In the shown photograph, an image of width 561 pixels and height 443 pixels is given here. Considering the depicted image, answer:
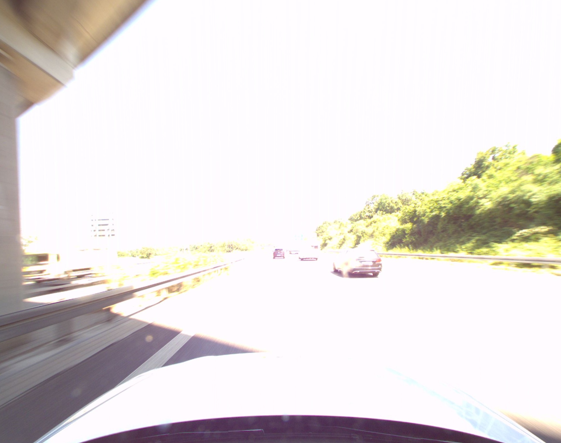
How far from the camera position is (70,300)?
15.0 ft

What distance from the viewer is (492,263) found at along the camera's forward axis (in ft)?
63.3

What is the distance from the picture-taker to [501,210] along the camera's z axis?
22.6 meters

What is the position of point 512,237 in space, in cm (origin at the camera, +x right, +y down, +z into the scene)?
(1758, 129, 2130)

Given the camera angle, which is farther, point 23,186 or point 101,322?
point 101,322

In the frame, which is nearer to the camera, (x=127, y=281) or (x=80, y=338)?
(x=80, y=338)

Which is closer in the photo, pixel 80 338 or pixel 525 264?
pixel 80 338

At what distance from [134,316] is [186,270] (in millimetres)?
3704

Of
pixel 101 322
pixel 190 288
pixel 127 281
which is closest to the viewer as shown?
pixel 101 322

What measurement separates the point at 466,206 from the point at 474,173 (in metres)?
9.38

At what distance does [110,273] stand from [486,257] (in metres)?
20.6

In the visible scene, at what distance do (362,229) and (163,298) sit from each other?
188 feet

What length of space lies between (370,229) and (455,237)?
32.7 meters

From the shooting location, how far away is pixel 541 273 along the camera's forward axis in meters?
13.2

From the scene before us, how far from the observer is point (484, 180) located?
29.5 meters

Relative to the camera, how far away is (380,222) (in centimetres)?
6070

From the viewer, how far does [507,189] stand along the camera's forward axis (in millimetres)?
22390

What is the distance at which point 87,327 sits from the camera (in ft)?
17.6

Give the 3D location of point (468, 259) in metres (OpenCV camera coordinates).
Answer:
(13.51, 2.80, 20.04)

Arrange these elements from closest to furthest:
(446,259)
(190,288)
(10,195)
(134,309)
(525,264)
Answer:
(10,195)
(134,309)
(190,288)
(525,264)
(446,259)

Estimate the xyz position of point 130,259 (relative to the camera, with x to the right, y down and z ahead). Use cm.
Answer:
(-570, 147, 1037)

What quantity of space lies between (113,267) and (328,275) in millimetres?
10240

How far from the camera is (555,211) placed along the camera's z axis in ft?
62.0
